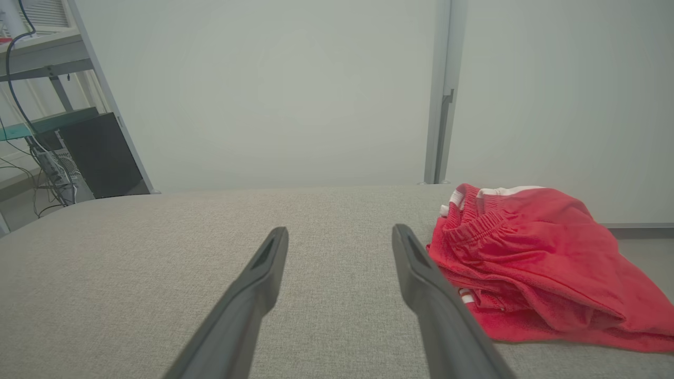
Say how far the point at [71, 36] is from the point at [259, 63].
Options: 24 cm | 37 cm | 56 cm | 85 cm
56 cm
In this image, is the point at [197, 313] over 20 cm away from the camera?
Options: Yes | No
Yes
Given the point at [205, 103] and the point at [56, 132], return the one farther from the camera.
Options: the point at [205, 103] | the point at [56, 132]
the point at [56, 132]
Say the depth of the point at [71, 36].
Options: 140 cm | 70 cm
70 cm
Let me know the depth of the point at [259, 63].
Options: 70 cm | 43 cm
70 cm
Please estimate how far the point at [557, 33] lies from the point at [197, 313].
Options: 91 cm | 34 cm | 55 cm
91 cm
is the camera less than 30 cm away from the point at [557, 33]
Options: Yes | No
No
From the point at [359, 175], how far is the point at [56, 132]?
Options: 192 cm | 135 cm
135 cm
